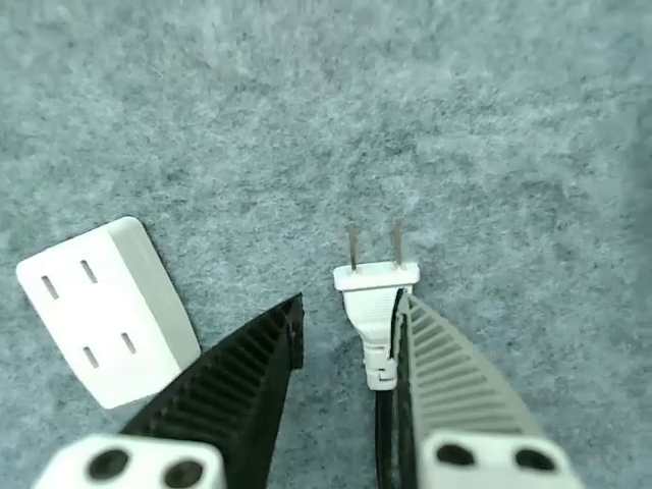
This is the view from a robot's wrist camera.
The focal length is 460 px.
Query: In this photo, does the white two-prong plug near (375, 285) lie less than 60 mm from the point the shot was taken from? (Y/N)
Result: N.
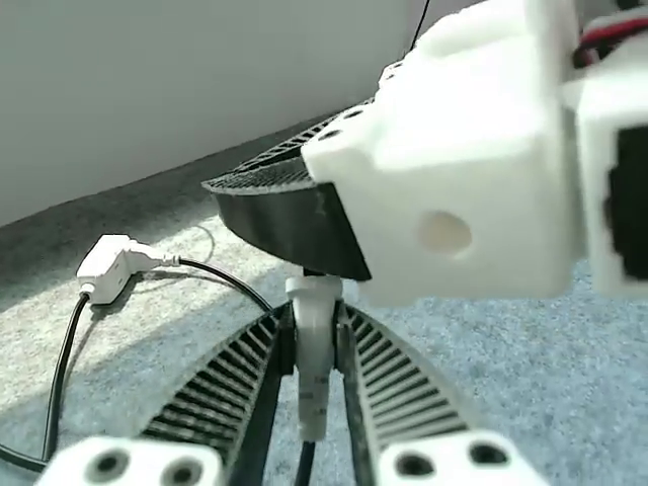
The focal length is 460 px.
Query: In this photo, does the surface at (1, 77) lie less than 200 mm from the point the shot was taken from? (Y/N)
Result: N.
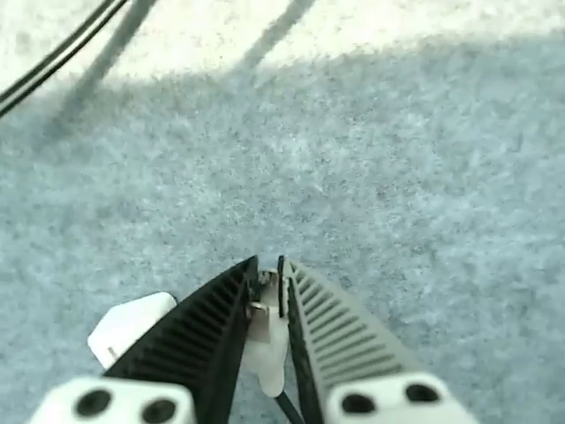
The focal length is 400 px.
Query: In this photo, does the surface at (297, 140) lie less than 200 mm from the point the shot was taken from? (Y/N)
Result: Y.
